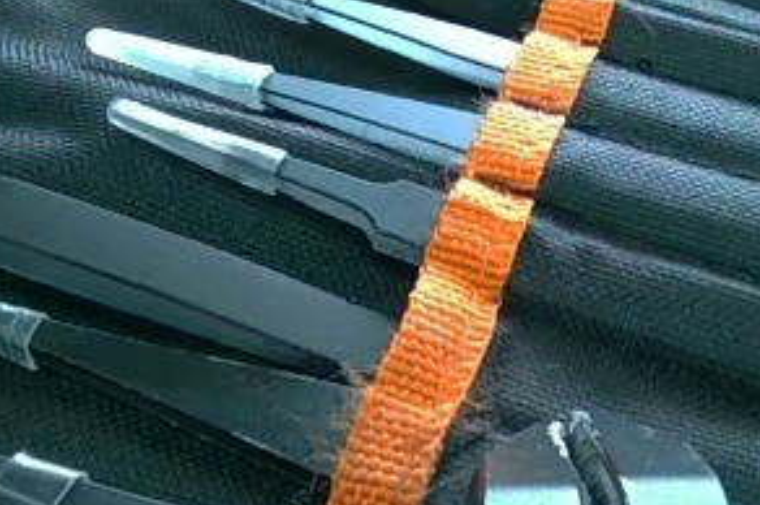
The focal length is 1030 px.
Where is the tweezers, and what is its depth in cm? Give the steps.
Position in the image: (433, 134)
Endpoints: (98, 56), (471, 141)
Apparent size = √((471 - 98)² + (141 - 56)²) = 383 px
True size ≈ 5.1 cm
Depth = focal length · true size / apparent size = 1030 · 5.1 / 383 = 13.7 cm
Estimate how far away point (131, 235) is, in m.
0.117
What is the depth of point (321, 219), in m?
0.122
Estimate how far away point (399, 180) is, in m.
0.123
